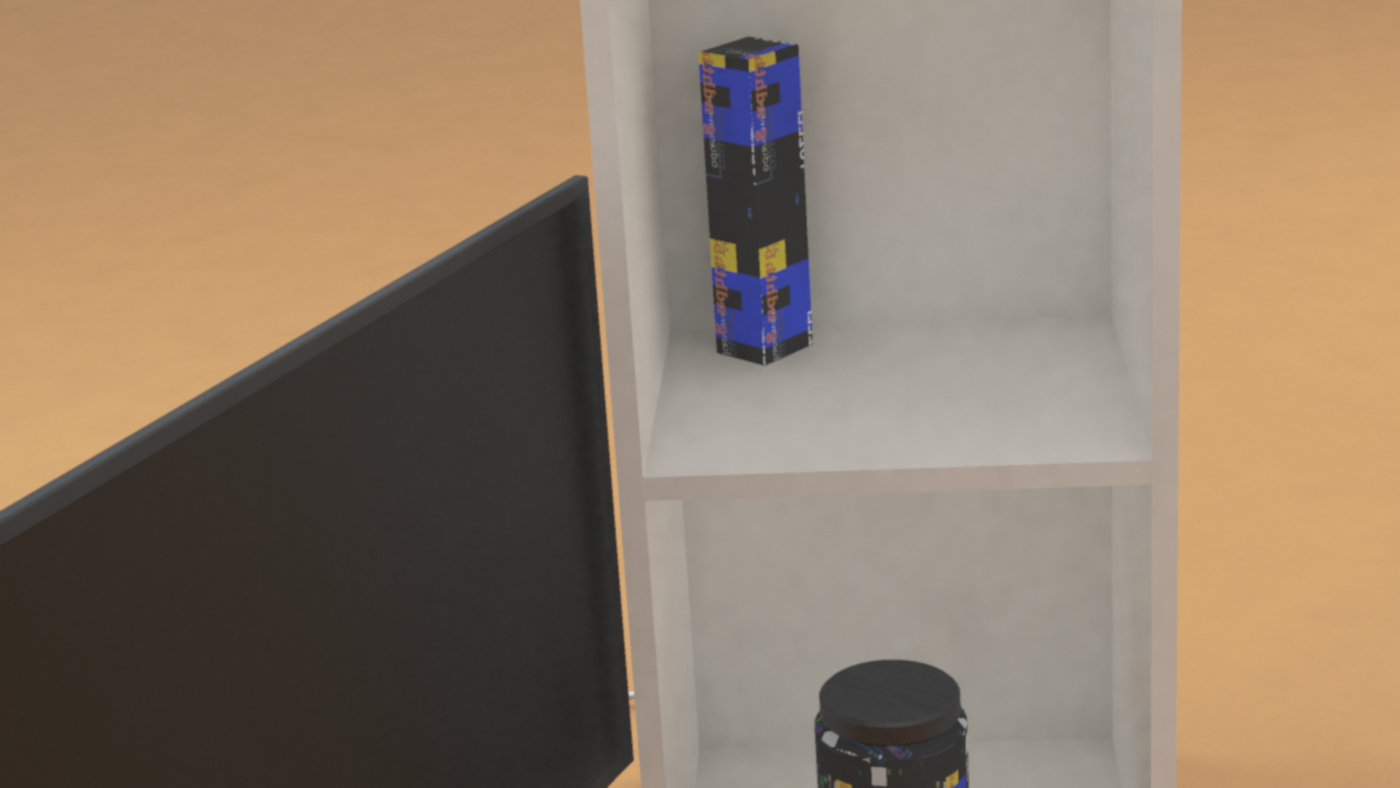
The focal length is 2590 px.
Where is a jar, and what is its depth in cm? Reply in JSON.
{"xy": [891, 728], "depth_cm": 143.9}
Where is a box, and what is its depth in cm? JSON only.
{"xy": [756, 198], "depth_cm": 148.0}
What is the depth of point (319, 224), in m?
2.88
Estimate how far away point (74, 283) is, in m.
2.73
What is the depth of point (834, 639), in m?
1.66
